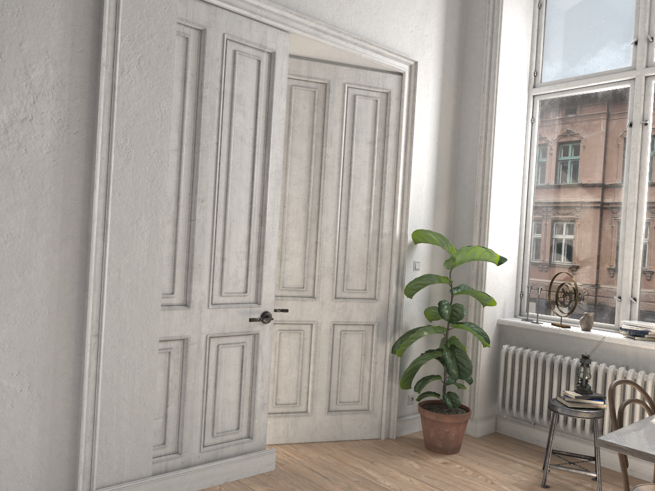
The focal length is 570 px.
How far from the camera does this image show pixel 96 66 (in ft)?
9.32

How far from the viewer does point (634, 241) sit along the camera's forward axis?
4176 millimetres

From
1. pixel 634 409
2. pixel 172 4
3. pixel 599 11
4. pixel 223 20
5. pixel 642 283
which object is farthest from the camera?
pixel 599 11

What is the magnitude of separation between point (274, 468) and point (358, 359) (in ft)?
3.45

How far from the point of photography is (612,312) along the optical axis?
4.30 m

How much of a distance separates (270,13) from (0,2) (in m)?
1.51

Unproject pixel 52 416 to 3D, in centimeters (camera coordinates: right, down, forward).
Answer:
(-135, 81, 278)

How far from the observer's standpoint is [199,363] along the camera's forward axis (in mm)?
3321

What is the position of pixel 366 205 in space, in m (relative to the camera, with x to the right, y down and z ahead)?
(0.30, -0.34, 4.31)

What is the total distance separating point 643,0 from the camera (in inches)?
164

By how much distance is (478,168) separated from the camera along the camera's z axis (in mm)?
4596

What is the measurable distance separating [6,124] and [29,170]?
221 millimetres

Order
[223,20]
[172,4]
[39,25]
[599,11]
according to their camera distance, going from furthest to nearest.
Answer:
[599,11]
[223,20]
[172,4]
[39,25]

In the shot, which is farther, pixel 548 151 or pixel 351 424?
pixel 548 151

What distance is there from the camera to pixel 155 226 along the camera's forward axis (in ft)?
10.1

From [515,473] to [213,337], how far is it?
2.24 metres

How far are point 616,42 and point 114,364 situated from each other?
13.8 ft

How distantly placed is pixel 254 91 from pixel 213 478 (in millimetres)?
2353

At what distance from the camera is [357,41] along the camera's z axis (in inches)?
156

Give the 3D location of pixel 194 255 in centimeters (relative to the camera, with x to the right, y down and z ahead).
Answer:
(-76, 3, 326)

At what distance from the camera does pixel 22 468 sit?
270cm

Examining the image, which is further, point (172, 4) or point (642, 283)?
point (642, 283)

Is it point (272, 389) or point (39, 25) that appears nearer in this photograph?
point (39, 25)
